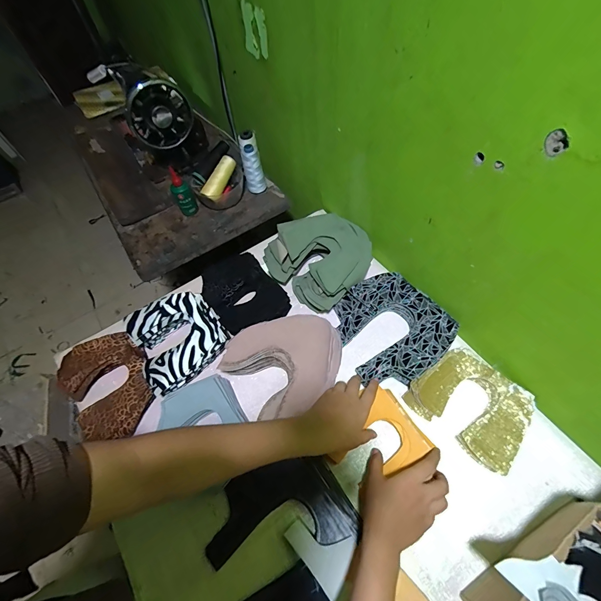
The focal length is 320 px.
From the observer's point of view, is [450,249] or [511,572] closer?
[511,572]

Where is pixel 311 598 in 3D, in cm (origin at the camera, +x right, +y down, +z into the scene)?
(1.3, 35.5, 37.6)

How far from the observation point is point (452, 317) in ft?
1.74

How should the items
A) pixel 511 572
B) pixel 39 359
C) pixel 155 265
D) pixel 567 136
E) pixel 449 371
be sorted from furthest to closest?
pixel 39 359
pixel 155 265
pixel 449 371
pixel 511 572
pixel 567 136

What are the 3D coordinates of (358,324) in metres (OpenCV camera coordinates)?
(0.103, 0.043, 0.564)

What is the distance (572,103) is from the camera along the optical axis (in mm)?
266

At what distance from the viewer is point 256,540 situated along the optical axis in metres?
0.43

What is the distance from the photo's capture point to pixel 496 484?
16.99 inches

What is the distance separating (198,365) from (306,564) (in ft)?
1.02

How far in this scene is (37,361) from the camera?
4.516 feet

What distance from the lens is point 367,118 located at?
1.527ft

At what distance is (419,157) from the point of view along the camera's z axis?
0.44 meters

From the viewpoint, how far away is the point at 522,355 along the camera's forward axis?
18.59 inches

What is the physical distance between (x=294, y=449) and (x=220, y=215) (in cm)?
57.5

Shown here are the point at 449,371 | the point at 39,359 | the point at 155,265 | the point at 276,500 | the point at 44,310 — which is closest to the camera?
the point at 276,500

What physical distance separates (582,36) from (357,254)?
37.4cm

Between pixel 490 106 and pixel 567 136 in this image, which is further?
pixel 490 106

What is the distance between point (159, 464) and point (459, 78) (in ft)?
1.62

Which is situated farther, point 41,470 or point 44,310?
point 44,310

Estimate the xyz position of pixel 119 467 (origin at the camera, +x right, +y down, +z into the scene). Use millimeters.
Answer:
(-160, 148, 279)

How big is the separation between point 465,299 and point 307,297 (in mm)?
263

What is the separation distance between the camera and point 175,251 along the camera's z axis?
2.337 feet

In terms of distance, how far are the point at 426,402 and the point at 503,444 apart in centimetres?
11.4
